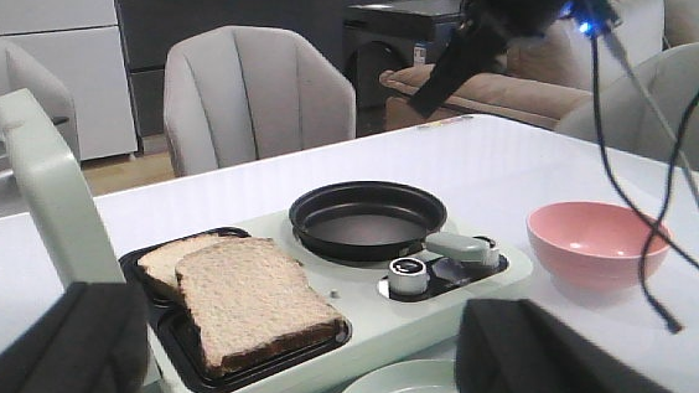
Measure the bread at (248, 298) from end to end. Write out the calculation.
Actual size ≈ 9.9 cm
Edge pixels: (191, 318), (306, 279)
Size in the image = √((306 - 191)² + (318 - 279)²) = 121 px
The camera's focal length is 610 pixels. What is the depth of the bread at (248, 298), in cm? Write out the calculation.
Depth = focal length · actual size / size in the image = 610 · 9.9 / 121 = 49.9 cm
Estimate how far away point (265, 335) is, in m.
0.45
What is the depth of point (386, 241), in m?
0.62
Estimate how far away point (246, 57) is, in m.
1.51
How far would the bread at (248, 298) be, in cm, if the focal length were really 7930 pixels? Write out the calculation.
Depth = focal length · actual size / size in the image = 7930 · 9.9 / 121 = 648.8 cm
